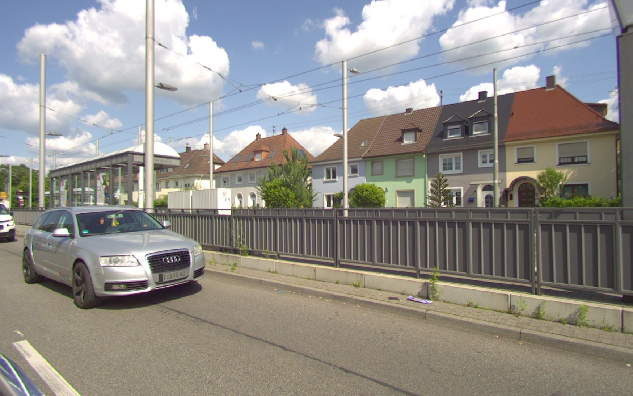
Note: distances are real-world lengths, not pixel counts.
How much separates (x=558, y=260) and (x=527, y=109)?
3071cm

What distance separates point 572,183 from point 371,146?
17.1 m

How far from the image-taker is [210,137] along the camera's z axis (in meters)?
26.5

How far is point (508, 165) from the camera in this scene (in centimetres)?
2839

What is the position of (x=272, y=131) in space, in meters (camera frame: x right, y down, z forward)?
(-6.46, -9.40, 52.39)

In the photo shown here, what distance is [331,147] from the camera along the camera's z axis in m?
40.7

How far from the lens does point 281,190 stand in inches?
1431

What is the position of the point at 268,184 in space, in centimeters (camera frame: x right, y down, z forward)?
(-513, -136, 3780)

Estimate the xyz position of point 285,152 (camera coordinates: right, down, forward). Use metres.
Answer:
(-3.40, -4.80, 39.01)

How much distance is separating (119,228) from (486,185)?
2821 cm

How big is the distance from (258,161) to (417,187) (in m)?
22.3

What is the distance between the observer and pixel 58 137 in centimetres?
1877

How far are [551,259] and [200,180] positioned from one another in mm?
54612

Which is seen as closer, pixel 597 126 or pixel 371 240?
pixel 371 240

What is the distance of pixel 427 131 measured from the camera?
113 feet

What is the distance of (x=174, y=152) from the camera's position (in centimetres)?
1262

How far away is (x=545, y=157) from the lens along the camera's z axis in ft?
88.5

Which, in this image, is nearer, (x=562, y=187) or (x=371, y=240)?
(x=371, y=240)

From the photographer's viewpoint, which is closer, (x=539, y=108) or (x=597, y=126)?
(x=597, y=126)

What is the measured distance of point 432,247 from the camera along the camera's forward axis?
4.92 metres

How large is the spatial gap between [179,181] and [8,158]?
30.7m

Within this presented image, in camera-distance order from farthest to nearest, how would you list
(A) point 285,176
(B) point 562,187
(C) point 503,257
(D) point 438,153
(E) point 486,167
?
(A) point 285,176
(D) point 438,153
(E) point 486,167
(B) point 562,187
(C) point 503,257

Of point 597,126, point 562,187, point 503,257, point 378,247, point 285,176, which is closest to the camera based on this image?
point 503,257
